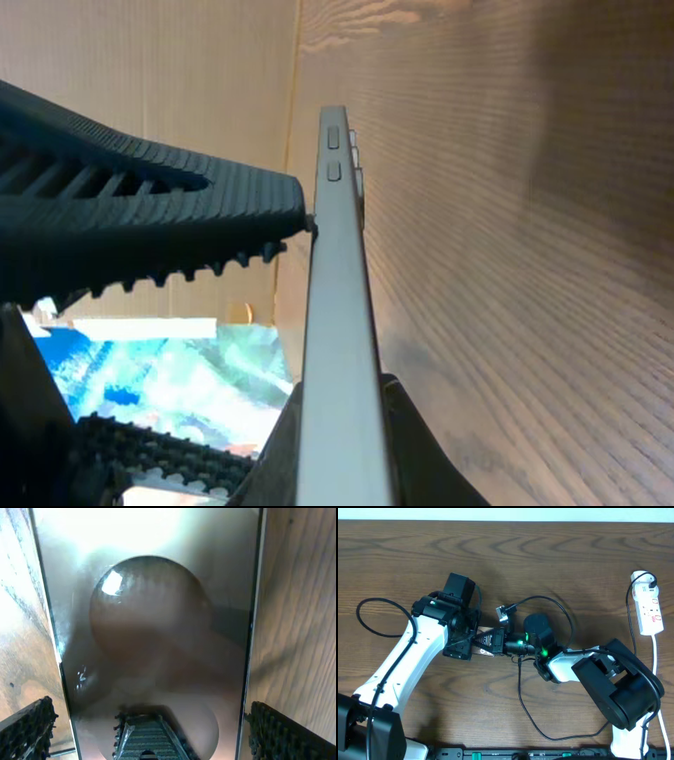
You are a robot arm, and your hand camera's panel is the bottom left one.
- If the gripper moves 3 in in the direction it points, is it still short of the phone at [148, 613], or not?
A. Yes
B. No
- A
